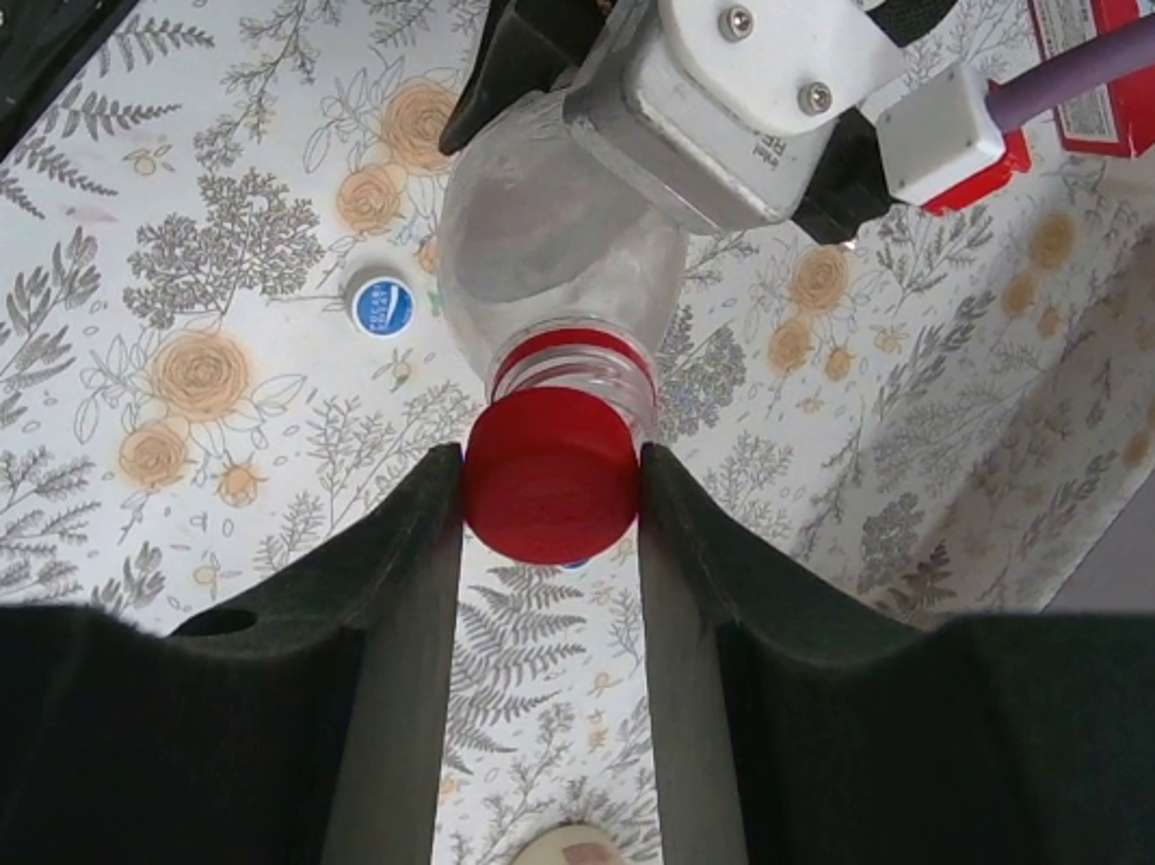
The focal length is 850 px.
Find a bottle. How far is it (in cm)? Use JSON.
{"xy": [563, 269], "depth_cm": 17.9}
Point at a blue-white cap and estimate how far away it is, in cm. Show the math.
Location: (379, 297)
Edge pixels: (349, 304), (414, 304)
Size in the image = 414 − 349 = 65 px
Real size ≈ 2.8 cm
Distance = focal length × real size / size in the image = 850 × 2.8 / 65 = 36.6 cm
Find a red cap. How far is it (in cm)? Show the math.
Location: (552, 481)
Edge pixels: (551, 388), (551, 563)
Size in the image = 563 − 388 = 175 px
Real size ≈ 3.0 cm
Distance = focal length × real size / size in the image = 850 × 3.0 / 175 = 14.6 cm
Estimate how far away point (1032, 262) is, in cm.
54.0
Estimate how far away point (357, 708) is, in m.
0.07
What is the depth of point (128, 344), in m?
0.36
